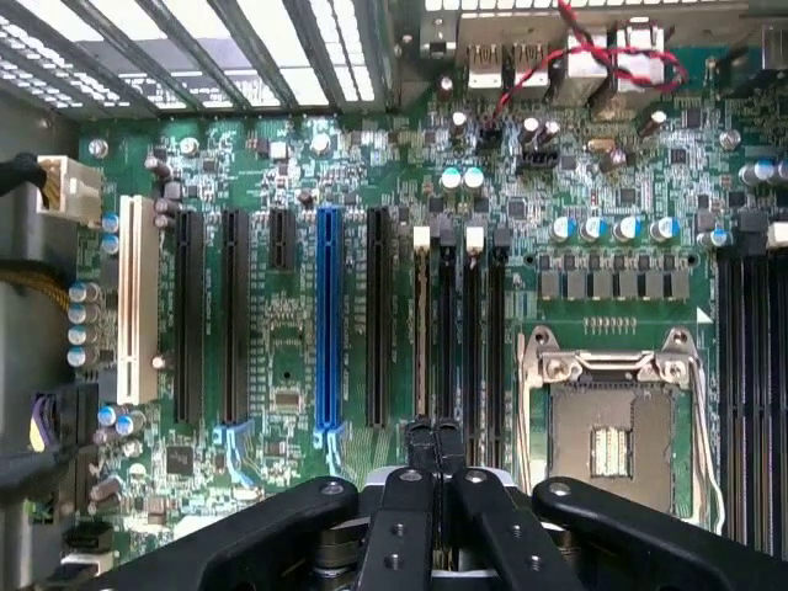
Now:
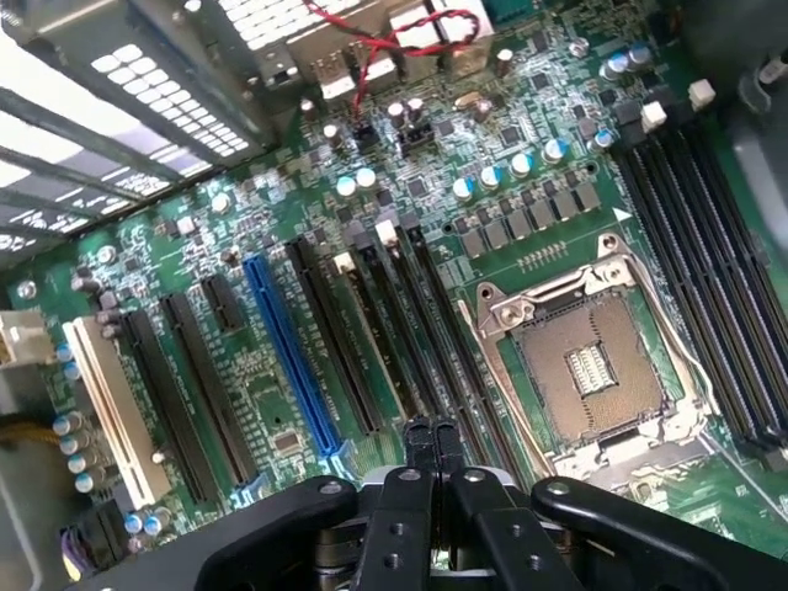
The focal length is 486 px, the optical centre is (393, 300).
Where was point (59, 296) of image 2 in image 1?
[127, 167]
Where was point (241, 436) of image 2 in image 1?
[246, 376]
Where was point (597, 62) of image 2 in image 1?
[741, 161]
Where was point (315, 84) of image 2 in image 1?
[462, 68]
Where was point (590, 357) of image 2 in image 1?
[615, 441]
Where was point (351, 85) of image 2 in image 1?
[499, 84]
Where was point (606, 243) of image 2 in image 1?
[676, 338]
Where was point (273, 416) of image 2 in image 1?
[285, 370]
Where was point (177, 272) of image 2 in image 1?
[250, 192]
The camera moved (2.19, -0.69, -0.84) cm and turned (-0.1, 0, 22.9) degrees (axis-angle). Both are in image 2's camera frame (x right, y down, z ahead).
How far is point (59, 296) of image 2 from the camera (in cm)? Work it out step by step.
Match in image 1: (127, 167)
Lens distortion: small
Without the rotation = (127, 167) rotated by (0.1, 0, -22.9) degrees = (96, 280)
Parallax in x = 96 - 59 = 37 px
Pixels from centre = 96 - 393 = -297 px
Depth = (focal length × move right - pixels from centre × move ahead) / parallax = (486 × 2.19 - (-297) × (-0.84)) / 37 = (1064.34 - 249.48) / 37 = 814.86 / 37 = 22.0 cm
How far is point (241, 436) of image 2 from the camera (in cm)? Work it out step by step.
Match in image 1: (246, 376)
Lens distortion: small
Without the rotation = (246, 376) rotated by (0.1, 0, -22.9) degrees = (287, 426)
Parallax in x = 287 - 241 = 46 px
Pixels from centre = 287 - 393 = -106 px
Depth = (focal length × move right - pixels from centre × move ahead) / parallax = (486 × 2.19 - (-106) × (-0.84)) / 46 = (1064.34 - 89.04) / 46 = 975.3 / 46 = 21.2 cm
